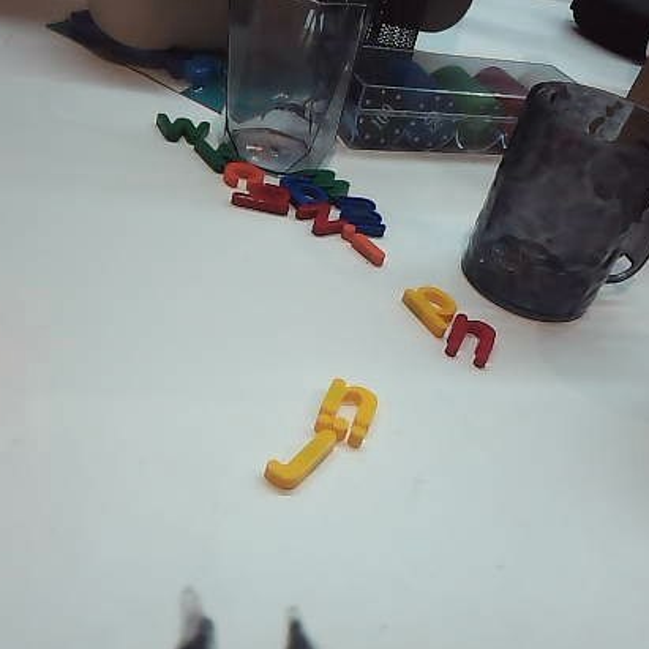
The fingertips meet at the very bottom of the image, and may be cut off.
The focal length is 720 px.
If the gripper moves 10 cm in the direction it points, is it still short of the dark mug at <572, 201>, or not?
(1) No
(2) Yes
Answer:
(2)
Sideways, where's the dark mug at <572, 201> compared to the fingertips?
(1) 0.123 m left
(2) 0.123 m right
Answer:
(2)
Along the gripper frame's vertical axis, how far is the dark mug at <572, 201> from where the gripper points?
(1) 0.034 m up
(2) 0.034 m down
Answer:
(2)
